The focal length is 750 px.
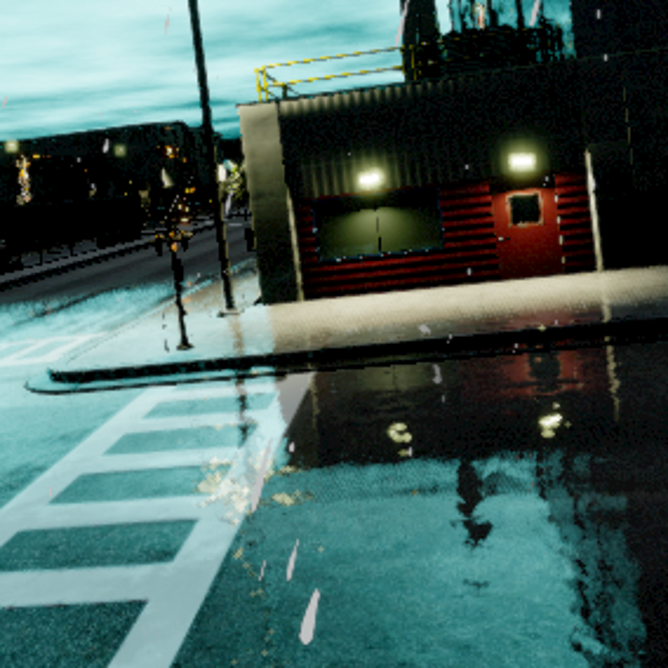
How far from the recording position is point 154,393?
41.5ft

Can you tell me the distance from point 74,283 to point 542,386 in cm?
2595

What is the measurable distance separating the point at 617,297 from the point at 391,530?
911 cm

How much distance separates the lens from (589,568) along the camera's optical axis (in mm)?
6127

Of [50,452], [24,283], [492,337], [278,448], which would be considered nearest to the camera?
[278,448]

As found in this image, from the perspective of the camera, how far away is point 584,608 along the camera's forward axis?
18.5 feet

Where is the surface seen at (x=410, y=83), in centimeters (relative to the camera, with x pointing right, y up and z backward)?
(179, 591, -1687)

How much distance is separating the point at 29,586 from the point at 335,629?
2837 millimetres

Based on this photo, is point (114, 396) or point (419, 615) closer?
point (419, 615)

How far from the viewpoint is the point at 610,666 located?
5053 millimetres

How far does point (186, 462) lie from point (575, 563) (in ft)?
15.7

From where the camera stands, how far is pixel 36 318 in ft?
75.4

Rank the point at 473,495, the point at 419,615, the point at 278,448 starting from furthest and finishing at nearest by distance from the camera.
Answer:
1. the point at 278,448
2. the point at 473,495
3. the point at 419,615

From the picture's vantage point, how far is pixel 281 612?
6.05 metres

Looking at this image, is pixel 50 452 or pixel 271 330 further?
pixel 271 330

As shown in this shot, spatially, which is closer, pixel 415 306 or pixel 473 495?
pixel 473 495

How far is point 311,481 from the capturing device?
8379 millimetres

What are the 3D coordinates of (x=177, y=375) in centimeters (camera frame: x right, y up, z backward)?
(-273, -61, -1342)

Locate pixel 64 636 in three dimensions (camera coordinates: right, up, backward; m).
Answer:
(-2.01, -2.17, -6.11)

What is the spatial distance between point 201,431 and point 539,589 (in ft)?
18.4

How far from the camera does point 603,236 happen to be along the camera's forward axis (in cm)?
1726

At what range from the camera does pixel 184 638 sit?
19.3 ft

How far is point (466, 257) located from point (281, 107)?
575 cm
